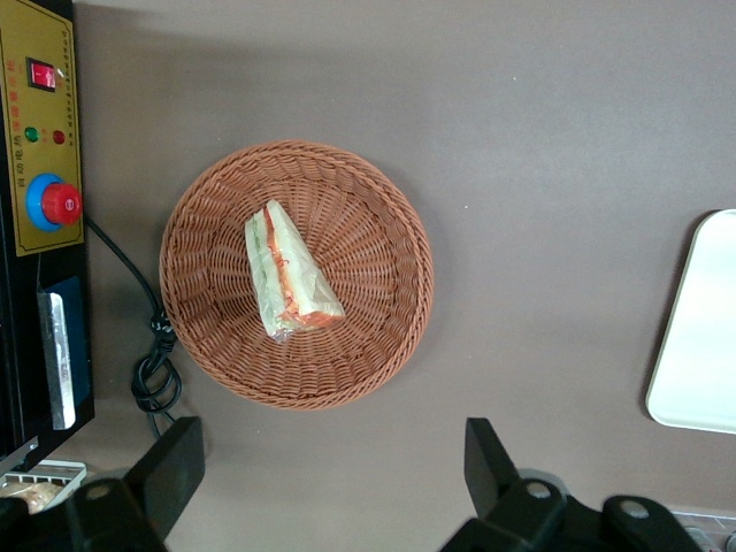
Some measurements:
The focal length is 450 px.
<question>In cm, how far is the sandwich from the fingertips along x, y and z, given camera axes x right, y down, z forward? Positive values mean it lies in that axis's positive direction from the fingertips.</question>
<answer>(-6.6, -6.1, 25.9)</answer>
